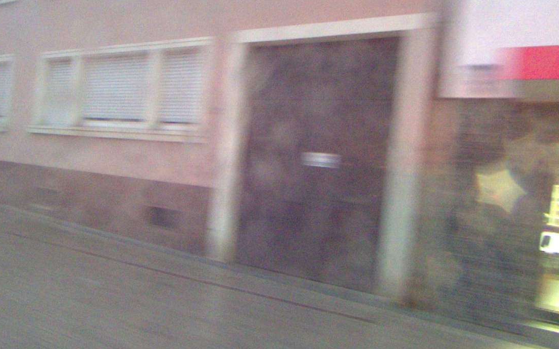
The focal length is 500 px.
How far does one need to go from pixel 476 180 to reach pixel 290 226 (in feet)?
8.72

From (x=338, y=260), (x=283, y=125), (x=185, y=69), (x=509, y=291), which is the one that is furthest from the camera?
(x=185, y=69)

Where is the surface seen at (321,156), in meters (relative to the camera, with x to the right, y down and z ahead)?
(0.60, -0.25, 7.68)

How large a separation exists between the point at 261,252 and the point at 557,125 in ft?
13.8

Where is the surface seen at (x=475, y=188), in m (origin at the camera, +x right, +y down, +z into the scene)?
(2.30, 0.16, 6.46)

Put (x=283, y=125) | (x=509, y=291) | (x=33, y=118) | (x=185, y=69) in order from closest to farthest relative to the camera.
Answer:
(x=509, y=291) < (x=283, y=125) < (x=185, y=69) < (x=33, y=118)

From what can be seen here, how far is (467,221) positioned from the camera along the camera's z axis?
6507 millimetres

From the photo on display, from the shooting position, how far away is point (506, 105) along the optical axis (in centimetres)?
636

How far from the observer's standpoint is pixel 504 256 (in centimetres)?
627

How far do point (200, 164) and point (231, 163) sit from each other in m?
0.60

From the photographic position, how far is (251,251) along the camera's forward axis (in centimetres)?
810

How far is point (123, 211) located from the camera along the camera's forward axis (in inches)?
361

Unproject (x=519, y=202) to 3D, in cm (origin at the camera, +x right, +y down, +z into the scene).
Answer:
(269, 31, 624)

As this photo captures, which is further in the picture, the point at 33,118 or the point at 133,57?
the point at 33,118

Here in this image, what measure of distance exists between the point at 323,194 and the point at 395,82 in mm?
1785

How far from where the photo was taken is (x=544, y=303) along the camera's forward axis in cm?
643

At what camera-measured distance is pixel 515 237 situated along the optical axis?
20.6 ft

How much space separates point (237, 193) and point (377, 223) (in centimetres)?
230

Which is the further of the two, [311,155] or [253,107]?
[253,107]

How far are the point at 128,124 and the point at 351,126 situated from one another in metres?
4.49

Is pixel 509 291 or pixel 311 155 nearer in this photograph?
pixel 509 291

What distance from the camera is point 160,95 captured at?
9092mm

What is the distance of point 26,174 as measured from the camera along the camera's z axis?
10631 mm
